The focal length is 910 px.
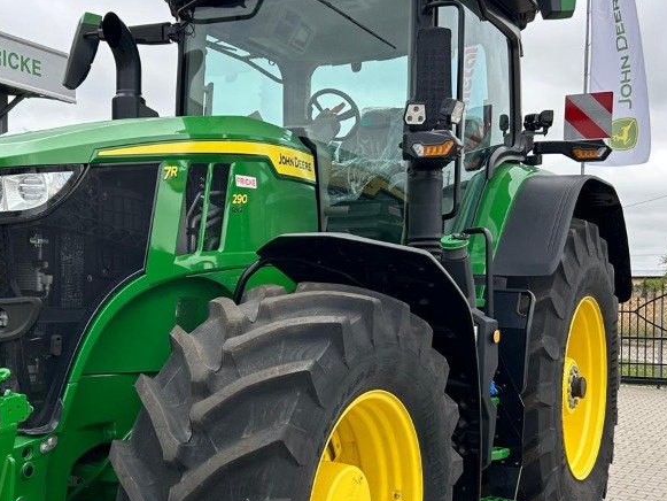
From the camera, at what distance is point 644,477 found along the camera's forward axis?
22.9ft

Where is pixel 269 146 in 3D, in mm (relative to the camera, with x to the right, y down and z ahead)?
(-228, -363, 3242)

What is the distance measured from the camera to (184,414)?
232 cm

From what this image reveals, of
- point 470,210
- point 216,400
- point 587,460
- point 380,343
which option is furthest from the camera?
point 587,460

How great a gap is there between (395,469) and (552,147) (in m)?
2.78

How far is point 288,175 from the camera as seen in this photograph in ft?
11.0

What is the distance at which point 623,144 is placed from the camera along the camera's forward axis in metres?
13.0

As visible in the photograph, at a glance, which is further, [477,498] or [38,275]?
[477,498]

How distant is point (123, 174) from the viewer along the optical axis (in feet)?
9.12

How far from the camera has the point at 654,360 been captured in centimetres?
1597

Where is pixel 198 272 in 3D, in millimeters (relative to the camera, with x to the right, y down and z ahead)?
(-437, 72, 2922)

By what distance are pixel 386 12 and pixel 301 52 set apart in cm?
38

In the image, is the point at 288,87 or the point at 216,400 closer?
the point at 216,400

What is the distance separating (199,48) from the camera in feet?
13.3

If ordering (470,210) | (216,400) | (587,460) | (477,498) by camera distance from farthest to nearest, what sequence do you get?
(587,460)
(470,210)
(477,498)
(216,400)

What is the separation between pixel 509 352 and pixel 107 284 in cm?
208

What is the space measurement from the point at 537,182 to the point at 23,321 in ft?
9.33

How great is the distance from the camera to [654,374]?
46.7 feet

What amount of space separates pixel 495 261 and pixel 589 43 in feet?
33.0

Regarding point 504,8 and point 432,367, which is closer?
point 432,367

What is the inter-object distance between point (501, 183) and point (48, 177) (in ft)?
7.98

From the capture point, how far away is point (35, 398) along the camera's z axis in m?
2.65

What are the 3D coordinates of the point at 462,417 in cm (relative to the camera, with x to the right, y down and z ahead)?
(49, 64, 354)
